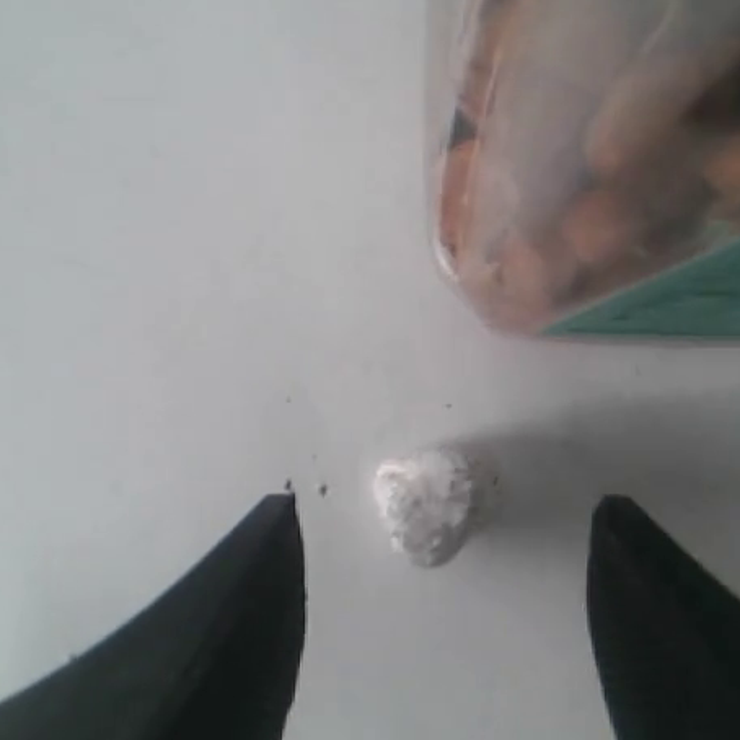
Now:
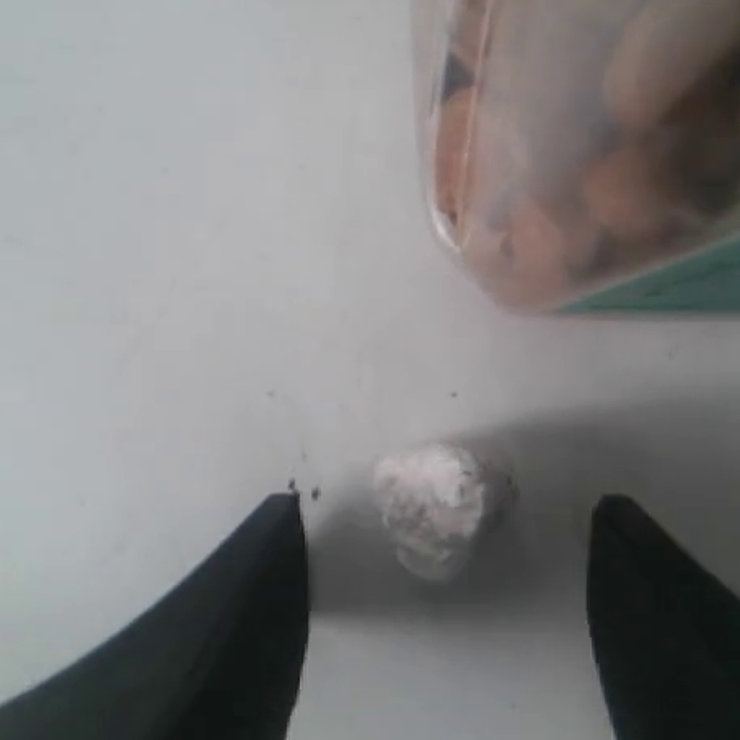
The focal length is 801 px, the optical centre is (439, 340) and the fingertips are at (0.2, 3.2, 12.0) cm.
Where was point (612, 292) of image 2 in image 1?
[586, 315]
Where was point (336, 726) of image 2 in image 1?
[335, 700]
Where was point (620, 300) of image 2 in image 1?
[593, 324]
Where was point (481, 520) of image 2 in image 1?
[468, 512]
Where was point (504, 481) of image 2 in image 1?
[491, 479]
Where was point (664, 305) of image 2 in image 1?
[630, 329]
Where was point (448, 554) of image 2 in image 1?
[438, 541]
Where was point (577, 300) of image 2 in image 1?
[557, 323]
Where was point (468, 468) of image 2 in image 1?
[459, 467]
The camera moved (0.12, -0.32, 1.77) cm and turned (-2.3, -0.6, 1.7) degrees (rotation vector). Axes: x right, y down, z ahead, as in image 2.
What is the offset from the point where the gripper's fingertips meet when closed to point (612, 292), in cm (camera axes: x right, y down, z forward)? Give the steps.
Same point in image 1: (586, 315)
Lens distortion: small
With the camera's turn undone = (586, 315) rotated by (2.3, 0.6, -1.7) degrees = (594, 278)
Parallax in x = 594 - 612 = -18 px
Pixels from centre = 594 - 439 = 155 px
Depth = (focal length × move right - pixels from centre × move ahead) / parallax = (801 × 0.12 - 155 × 1.77) / (-18) = (96.12 - 274.35) / (-18) = -178.23 / (-18) = 9.9 cm
Right of the camera = (x - centre x) × depth / focal length = (612 - 439) × 9.9 / 801 = 2.1 cm
Down from the camera = (y - centre y) × depth / focal length = (292 - 340) × 9.9 / 801 = -0.6 cm
From the fingertips = (right, down, depth) - fingertips = (2.1, -0.6, 9.9) - (0.2, 3.2, 12.0) = (1.9, -3.8, -2.1) cm
Between the fingers? no
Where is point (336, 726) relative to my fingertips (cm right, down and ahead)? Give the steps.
Same point in image 1: (335, 700)
Lens distortion: small
With the camera's turn undone = (335, 700) rotated by (2.3, 0.6, -1.7) degrees = (355, 664)
Parallax in y = 664 - 726 = -62 px
Pixels from centre = 664 - 340 = 324 px
Depth = (focal length × move down - pixels from centre × move ahead) / parallax = (801 × (-0.32) - 324 × 1.77) / (-62) = (-256.32 - 573.48) / (-62) = -829.8 / (-62) = 13.4 cm
Right of the camera = (x - centre x) × depth / focal length = (336 - 439) × 13.4 / 801 = -1.7 cm
Down from the camera = (y - centre y) × depth / focal length = (726 - 340) × 13.4 / 801 = 6.5 cm
From the fingertips = (right, down, depth) - fingertips = (-1.7, 6.5, 13.4) - (0.2, 3.2, 12.0) = (-1.9, 3.3, 1.4) cm
Between the fingers? no
